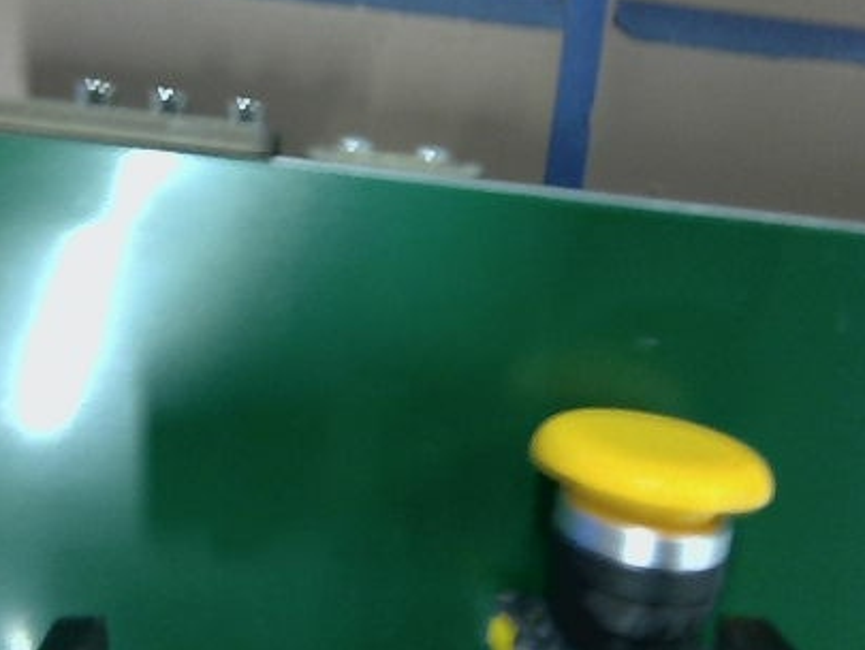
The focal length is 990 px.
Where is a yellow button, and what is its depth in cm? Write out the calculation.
Position in the image: (628, 465)
Edge pixels: (533, 448), (771, 490)
Size in pixels = sqrt((771 - 533)**2 + (490 - 448)**2) = 242 px
Actual size ~ 4.3 cm
Distance from the camera = focal length * actual size / size in pixels = 990 * 4.3 / 242 = 17.6 cm
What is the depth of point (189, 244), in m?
0.18
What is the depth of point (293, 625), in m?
0.19
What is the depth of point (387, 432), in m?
0.19
